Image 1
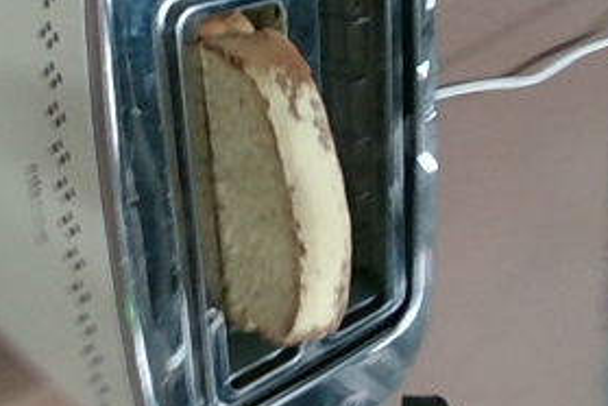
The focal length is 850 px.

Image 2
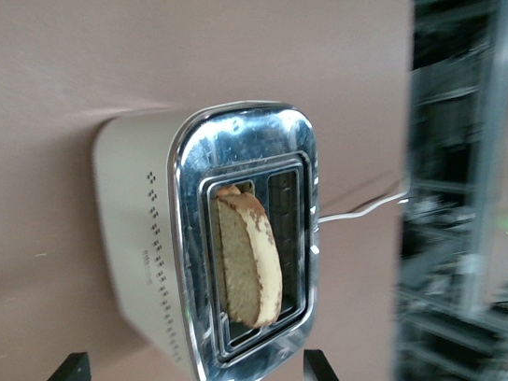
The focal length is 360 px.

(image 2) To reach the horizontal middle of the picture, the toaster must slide right.
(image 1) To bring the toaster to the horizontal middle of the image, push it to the right.
